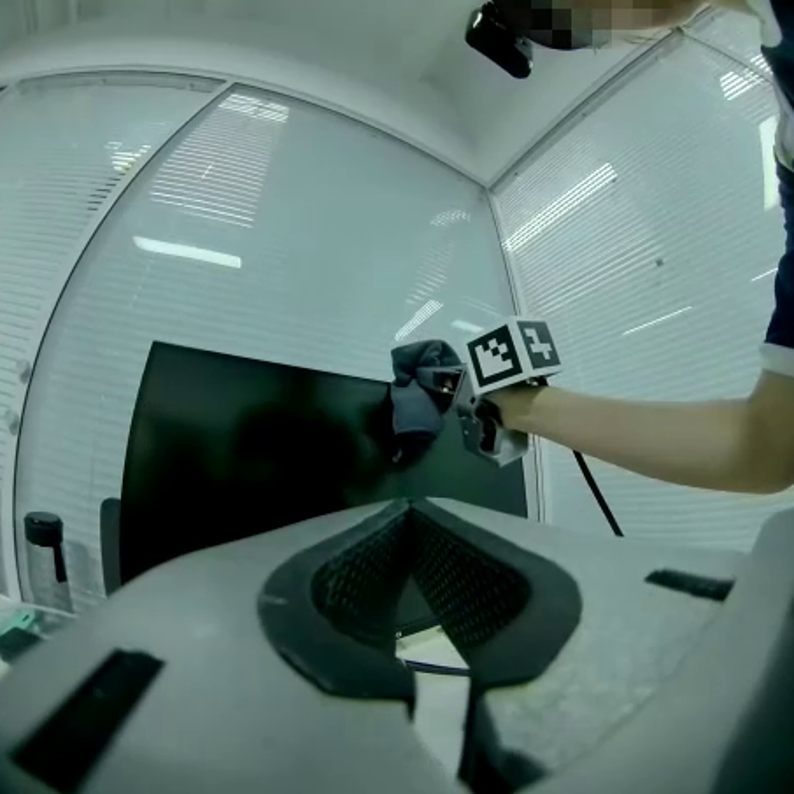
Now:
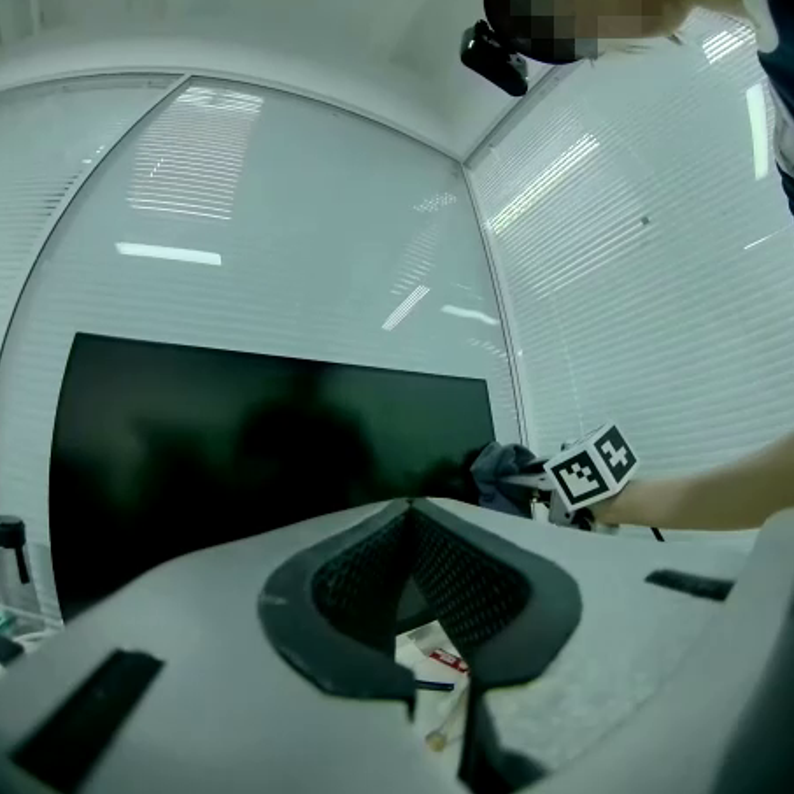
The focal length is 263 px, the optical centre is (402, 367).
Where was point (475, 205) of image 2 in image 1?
[498, 229]
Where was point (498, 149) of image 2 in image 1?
[521, 178]
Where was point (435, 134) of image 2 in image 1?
[461, 158]
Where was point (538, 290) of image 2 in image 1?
[556, 315]
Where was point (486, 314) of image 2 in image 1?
hidden
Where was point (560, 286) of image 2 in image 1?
[576, 313]
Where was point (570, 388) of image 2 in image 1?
hidden
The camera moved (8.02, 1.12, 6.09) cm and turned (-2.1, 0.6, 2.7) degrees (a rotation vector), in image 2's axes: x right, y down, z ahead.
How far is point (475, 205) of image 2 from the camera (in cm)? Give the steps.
Same point in image 1: (498, 229)
Lens distortion: too large to triangulate
Depth ≈ 101.3 cm
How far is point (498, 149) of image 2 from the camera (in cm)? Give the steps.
Same point in image 1: (521, 178)
Lens distortion: too large to triangulate
Depth ≈ 92.8 cm
